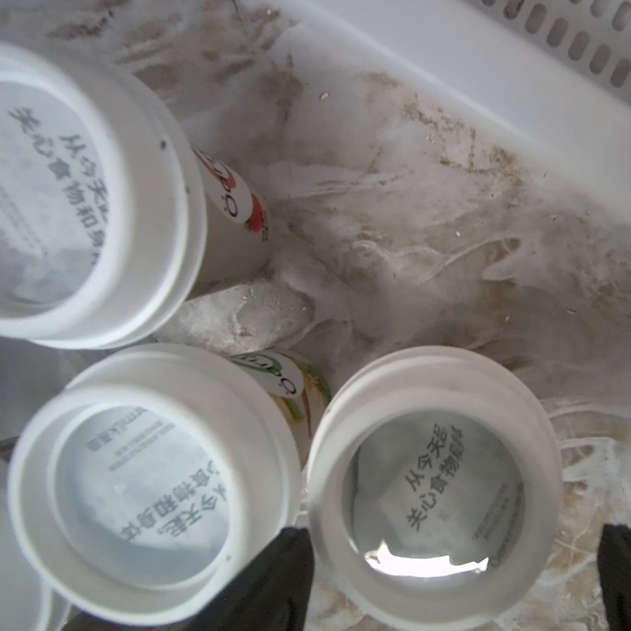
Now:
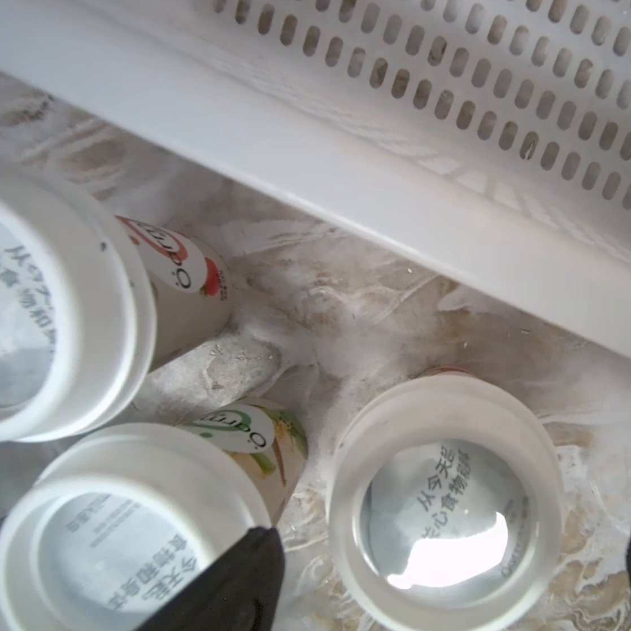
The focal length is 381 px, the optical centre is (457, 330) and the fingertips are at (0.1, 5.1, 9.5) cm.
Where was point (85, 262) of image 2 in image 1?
[144, 156]
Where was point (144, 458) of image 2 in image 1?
[182, 378]
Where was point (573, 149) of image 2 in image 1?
out of view
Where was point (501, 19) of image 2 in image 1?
out of view
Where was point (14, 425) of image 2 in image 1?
[46, 322]
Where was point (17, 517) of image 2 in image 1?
[40, 422]
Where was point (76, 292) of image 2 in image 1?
[132, 185]
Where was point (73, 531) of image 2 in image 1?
[93, 451]
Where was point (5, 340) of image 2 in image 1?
[47, 237]
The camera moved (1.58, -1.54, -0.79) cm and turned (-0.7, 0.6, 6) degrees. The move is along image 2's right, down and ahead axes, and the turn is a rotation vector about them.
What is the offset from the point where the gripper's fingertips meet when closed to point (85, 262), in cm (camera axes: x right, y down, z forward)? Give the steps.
In image 1: (144, 156)
Lens distortion: small, but non-square pixels can throw off triangulation
Estimated depth ≈ 9.6 cm
Right of the camera = (x − centre x) × depth / focal length = (85 − 457) × 9.6 / 381 = -9.4 cm
Down from the camera = (y − centre y) × depth / focal length = (262 − 330) × 9.6 / 381 = -1.7 cm
Offset = (right, down, depth) − fingertips = (-9.4, -1.7, 9.6) − (0.1, 5.1, 9.5) = (-9.5, -6.8, 0.1) cm
If I closed now, would that point be between the fingertips? no
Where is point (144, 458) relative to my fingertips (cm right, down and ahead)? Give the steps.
In image 1: (182, 378)
Lens distortion: small, but non-square pixels can throw off triangulation
Estimated depth ≈ 10.5 cm
Right of the camera ≈ -8.6 cm
Down from the camera ≈ 3.3 cm
Offset = (right, down, depth) − fingertips = (-8.6, 3.3, 10.5) − (0.1, 5.1, 9.5) = (-8.7, -1.8, 1.0) cm
If I closed now, would that point be between the fingertips? no
